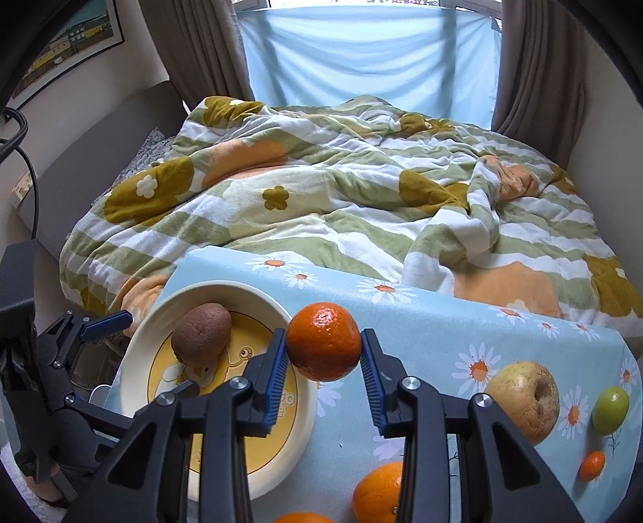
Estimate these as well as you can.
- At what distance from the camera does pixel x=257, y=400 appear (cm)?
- 7.0 cm
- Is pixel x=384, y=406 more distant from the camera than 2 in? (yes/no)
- Yes
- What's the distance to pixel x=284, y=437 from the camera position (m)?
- 0.161 m
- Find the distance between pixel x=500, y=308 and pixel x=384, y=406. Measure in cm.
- 24.3 cm
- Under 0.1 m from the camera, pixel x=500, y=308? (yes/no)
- No
